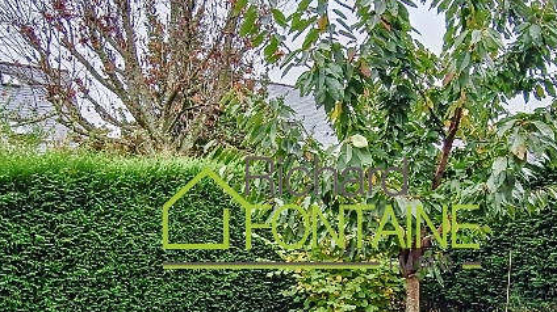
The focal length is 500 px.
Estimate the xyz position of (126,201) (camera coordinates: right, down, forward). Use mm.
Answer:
(-1649, 532, 5658)

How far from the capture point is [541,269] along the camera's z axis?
5407 mm

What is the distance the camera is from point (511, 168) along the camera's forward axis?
2.25 m

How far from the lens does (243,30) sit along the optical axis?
8.38 feet

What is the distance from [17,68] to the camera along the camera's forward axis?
8931mm

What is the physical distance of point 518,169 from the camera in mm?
2265

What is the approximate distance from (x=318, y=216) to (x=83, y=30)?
689 cm

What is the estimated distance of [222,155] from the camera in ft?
9.99

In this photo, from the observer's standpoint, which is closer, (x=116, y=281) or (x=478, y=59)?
(x=478, y=59)

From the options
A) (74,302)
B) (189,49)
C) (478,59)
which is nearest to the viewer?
(478,59)

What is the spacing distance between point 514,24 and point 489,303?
427cm

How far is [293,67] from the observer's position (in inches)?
103

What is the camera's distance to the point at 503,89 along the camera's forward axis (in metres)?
2.63

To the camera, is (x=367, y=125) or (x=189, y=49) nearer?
(x=367, y=125)

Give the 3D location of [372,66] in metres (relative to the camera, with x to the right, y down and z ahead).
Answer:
(0.49, -0.45, 2.56)

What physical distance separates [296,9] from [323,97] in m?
0.47

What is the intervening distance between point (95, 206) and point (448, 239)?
3903mm

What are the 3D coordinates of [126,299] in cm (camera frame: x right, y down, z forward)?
(-164, 160, 550)

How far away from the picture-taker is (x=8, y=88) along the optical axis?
10.0 m

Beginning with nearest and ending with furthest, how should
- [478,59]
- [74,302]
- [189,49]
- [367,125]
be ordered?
[478,59] → [367,125] → [74,302] → [189,49]

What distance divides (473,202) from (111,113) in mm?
7679

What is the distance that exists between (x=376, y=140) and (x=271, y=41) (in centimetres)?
77

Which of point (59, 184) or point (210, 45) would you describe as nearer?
point (59, 184)
